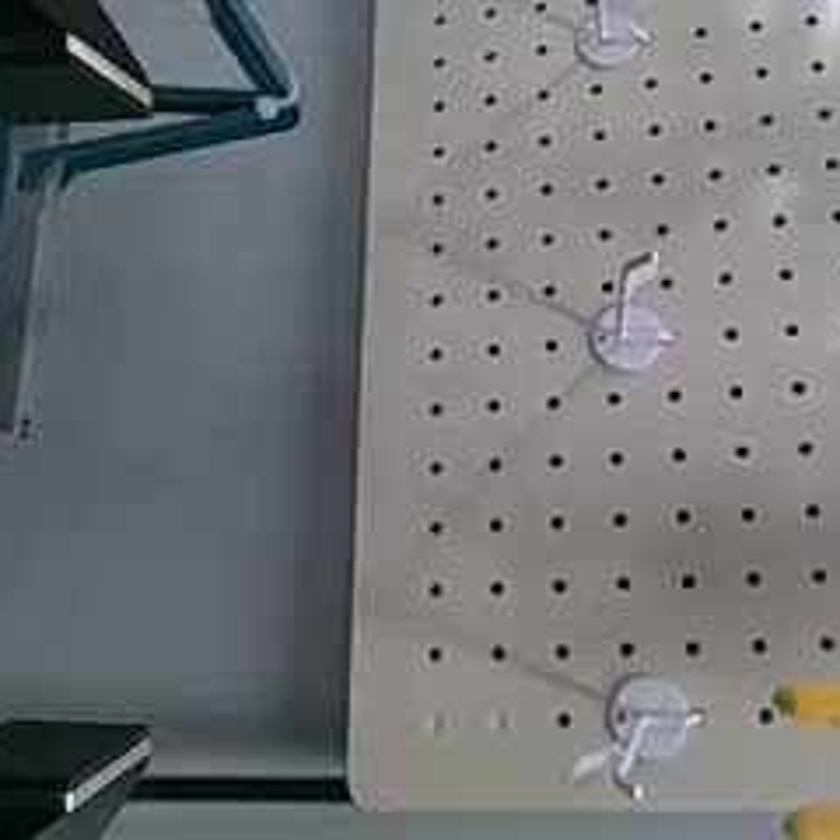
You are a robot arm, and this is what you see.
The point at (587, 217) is 3.4 centimetres above the table.
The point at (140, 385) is 0.0 centimetres above the table.
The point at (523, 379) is 3.6 centimetres above the table.
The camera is 39.0 centimetres above the table.
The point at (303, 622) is 0.0 centimetres above the table.
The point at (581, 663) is 3.9 centimetres above the table.
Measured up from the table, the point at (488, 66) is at 3.2 centimetres.
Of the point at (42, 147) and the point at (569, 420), the point at (42, 147) is higher.
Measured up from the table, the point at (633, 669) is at 3.9 centimetres.
